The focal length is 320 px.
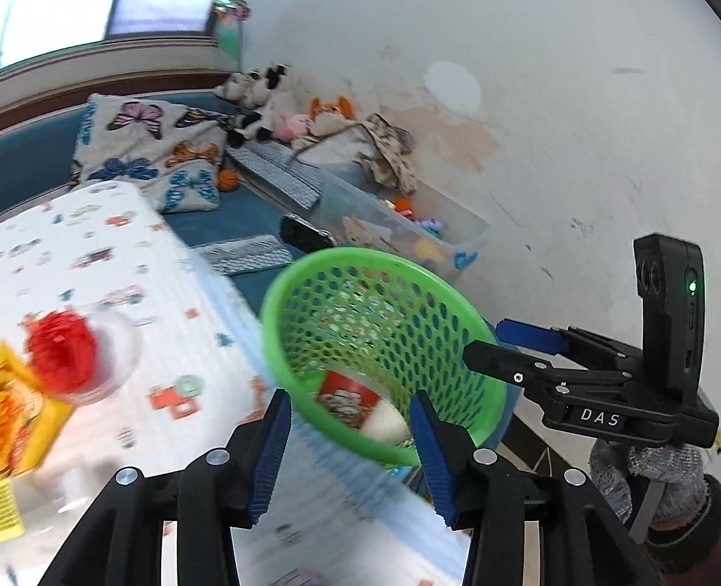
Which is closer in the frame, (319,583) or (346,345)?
(319,583)

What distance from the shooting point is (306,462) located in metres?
0.191

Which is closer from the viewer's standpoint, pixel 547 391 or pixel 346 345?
pixel 547 391

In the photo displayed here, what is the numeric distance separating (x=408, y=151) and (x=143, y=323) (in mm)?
909

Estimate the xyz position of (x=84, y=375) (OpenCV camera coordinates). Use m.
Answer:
(-0.177, 0.049, 0.141)

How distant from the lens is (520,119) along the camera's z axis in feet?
2.253

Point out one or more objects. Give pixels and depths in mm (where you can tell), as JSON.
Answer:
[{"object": "red mesh ball", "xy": [61, 347]}, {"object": "white cup", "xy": [385, 423], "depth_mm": 389}, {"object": "yellow packet", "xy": [8, 420]}, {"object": "green perforated basket", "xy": [296, 287], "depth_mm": 337}, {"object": "cloth-covered table", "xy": [107, 255], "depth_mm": 272}, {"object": "red printed paper cup", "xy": [345, 397]}]

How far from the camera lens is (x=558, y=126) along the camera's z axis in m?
0.627

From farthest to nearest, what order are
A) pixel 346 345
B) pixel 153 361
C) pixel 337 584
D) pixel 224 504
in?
pixel 346 345 → pixel 153 361 → pixel 337 584 → pixel 224 504

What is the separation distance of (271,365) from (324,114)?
0.999m

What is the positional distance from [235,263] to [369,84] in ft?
2.469

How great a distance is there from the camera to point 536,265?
31.50 inches

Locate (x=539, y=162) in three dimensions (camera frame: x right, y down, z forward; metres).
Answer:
(0.478, -0.356, 0.702)

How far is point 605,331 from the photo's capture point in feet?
2.298

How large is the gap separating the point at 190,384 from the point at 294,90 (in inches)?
48.96

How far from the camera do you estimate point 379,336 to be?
472 millimetres

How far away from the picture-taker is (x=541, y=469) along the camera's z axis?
0.934 m

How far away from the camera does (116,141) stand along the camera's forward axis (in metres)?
0.719
